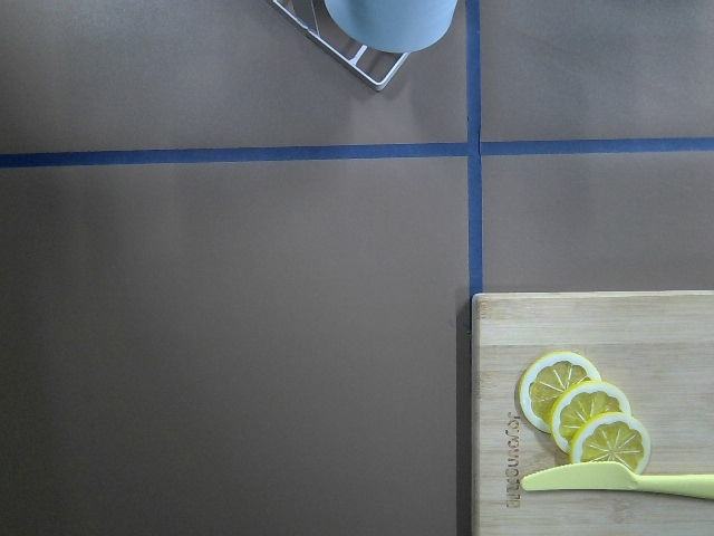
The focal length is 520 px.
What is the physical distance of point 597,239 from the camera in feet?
1.249

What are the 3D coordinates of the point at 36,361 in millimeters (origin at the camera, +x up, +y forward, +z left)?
(-67, 385, 239)

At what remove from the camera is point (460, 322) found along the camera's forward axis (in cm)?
38.3

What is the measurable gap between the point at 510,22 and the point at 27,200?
376 millimetres

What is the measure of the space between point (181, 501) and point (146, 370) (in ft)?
0.336

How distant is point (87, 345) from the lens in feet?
1.262

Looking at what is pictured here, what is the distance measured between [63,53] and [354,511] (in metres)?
0.400

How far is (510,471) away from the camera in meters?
0.372

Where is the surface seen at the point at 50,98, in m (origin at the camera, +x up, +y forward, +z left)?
(0.126, 0.378, 0.224)

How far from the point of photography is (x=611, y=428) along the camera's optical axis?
361 mm

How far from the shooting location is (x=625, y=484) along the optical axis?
0.363 metres

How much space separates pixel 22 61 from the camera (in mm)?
377

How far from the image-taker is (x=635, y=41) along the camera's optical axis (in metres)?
0.375

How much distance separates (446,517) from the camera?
1.272 ft

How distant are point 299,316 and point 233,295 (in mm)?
51

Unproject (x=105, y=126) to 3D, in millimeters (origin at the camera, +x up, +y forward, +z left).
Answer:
(105, 379, 184)

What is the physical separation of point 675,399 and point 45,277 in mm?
467

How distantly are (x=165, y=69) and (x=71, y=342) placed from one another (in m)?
0.212
